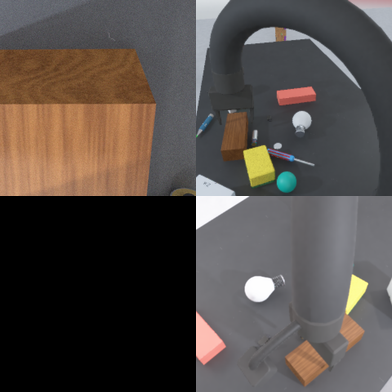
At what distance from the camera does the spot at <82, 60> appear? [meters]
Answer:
I'd say 0.13 meters.
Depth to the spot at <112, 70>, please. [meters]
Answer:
Its depth is about 0.13 meters.
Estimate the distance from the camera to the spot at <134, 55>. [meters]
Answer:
I'd estimate 0.14 meters.
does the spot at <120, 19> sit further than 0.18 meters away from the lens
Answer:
no
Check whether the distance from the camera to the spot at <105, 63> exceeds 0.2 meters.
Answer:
no
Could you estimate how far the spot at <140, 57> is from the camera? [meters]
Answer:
The depth is 0.15 meters.
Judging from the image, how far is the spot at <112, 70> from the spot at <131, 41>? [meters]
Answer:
Just about 0.02 meters.
